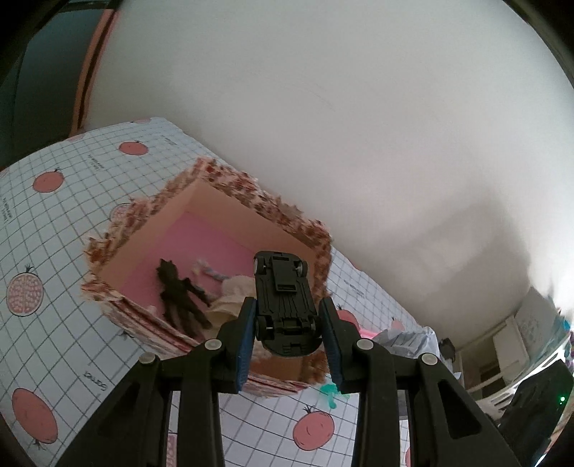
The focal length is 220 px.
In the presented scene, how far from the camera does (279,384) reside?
161 millimetres

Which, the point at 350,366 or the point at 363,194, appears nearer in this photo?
the point at 350,366

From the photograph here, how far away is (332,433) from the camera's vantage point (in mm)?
213

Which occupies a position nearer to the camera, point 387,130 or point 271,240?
point 271,240

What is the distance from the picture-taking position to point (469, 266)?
454 mm

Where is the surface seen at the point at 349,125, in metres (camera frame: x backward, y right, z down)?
(-0.414, 0.139, -0.262)

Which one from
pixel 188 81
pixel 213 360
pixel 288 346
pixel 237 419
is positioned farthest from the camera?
pixel 188 81

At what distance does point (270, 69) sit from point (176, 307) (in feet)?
1.708

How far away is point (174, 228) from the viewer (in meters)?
0.289

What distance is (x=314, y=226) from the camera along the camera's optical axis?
1.009ft

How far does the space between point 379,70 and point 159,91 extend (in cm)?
64.1

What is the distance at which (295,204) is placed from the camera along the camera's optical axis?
0.545 m

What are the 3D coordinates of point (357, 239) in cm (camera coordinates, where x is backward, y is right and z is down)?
(-53.7, 18.2, -1.9)

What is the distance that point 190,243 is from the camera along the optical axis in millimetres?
290

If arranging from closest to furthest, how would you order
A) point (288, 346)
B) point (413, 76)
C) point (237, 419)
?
point (288, 346) < point (237, 419) < point (413, 76)

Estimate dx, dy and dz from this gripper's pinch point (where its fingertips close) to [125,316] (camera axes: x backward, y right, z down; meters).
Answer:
(-0.005, -0.128, 0.021)

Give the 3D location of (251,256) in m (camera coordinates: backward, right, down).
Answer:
(-0.339, -0.053, 0.015)

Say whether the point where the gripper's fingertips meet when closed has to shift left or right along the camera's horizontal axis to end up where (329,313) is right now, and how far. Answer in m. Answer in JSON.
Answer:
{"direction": "right", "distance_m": 0.021}

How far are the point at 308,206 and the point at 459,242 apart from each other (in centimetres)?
41.3

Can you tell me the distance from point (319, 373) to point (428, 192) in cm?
45.7

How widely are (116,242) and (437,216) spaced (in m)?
0.590

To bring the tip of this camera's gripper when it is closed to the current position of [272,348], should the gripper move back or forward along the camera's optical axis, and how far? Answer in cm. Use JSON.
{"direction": "back", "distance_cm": 3.6}

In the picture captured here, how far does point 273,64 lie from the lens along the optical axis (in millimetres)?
385

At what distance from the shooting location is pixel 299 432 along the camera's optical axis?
7.76 inches

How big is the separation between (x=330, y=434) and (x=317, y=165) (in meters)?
0.515

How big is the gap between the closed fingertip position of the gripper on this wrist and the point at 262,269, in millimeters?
25

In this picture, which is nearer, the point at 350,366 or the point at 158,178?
the point at 350,366
